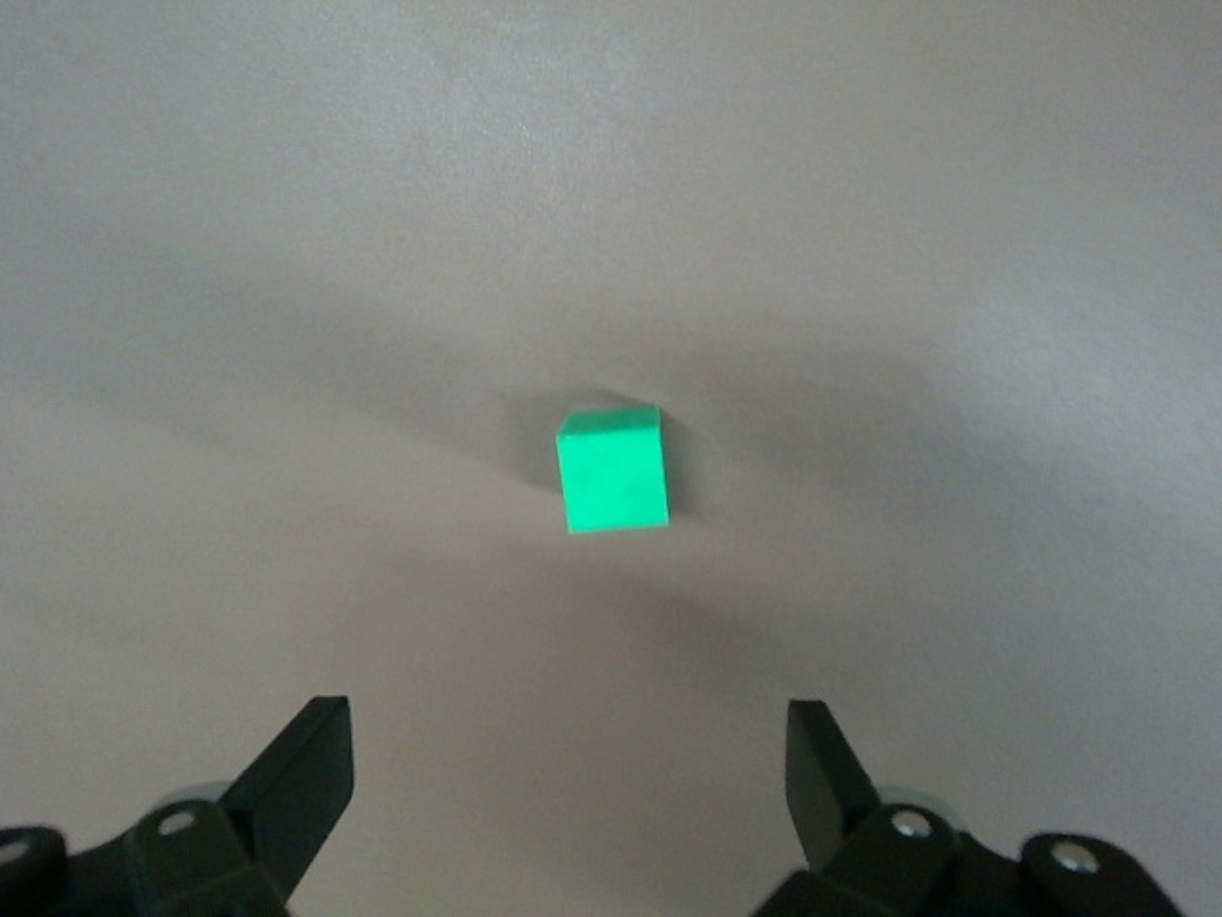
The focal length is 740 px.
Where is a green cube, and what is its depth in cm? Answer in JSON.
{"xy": [611, 476], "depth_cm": 24.3}
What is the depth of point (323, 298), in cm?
27.4
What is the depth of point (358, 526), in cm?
29.9
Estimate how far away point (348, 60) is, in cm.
25.0
